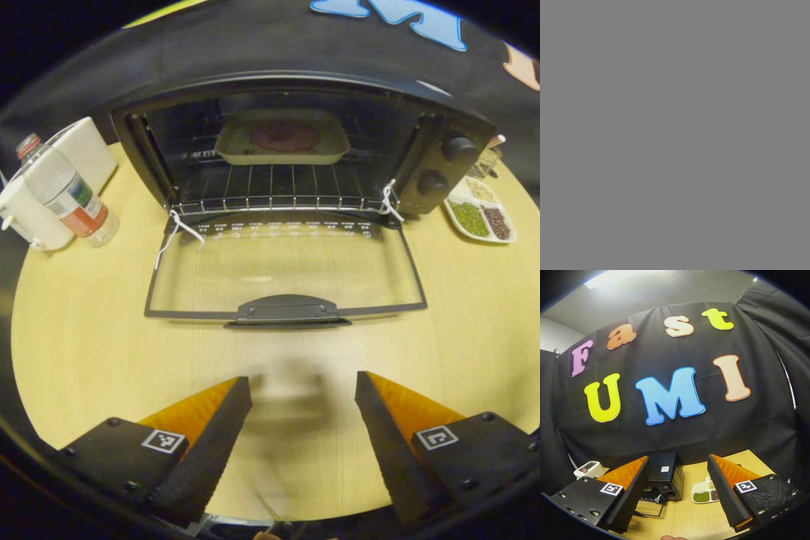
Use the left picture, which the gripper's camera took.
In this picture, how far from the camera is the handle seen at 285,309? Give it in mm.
Roughly 199 mm.
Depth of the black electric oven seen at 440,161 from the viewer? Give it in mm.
Roughly 156 mm.
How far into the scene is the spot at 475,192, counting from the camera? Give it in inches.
10.6 in, roughly.
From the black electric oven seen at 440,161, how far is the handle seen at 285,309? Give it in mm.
It comes to 209 mm.
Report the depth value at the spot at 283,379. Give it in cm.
Close to 19.4 cm.
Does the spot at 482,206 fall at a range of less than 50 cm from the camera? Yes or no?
Yes
